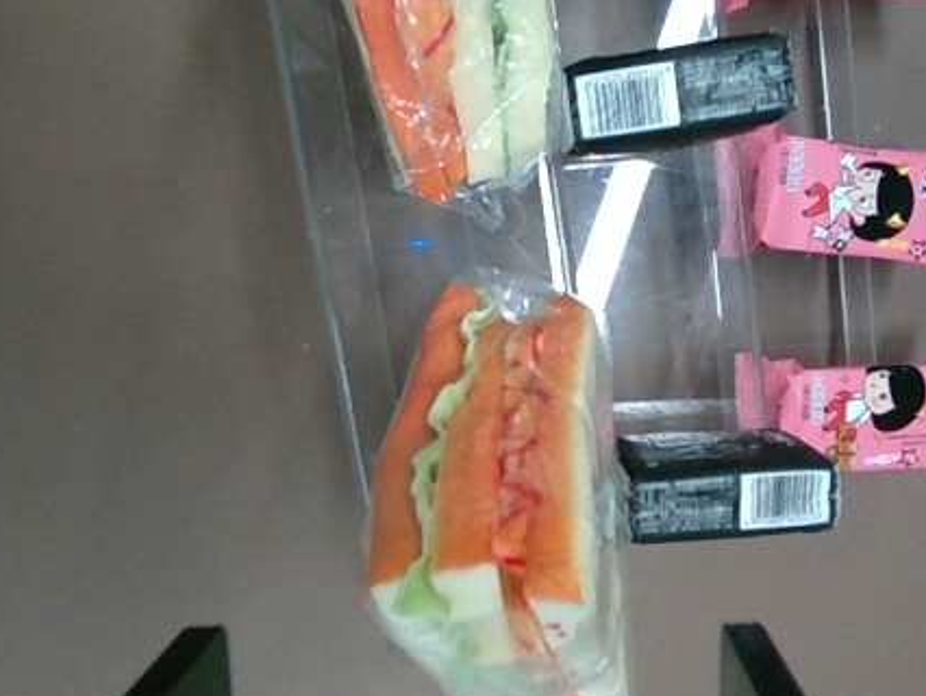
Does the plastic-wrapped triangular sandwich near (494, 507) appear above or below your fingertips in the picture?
above
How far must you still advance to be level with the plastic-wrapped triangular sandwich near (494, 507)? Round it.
2 cm
